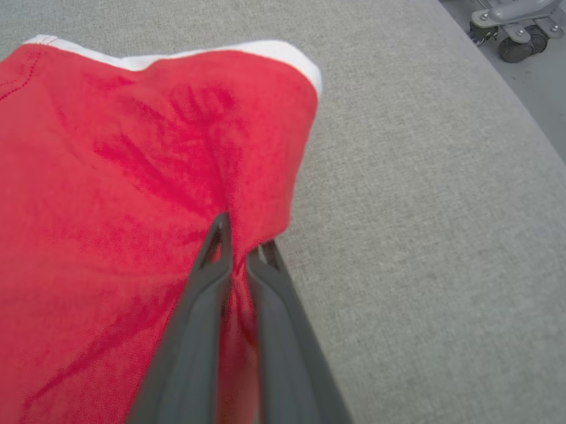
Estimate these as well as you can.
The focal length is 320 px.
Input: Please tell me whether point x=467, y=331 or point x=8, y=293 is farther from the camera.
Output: Point x=467, y=331
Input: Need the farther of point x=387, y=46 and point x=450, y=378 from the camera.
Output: Point x=387, y=46
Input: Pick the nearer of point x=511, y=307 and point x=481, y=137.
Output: Point x=511, y=307
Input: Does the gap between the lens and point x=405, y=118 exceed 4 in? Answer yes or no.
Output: Yes
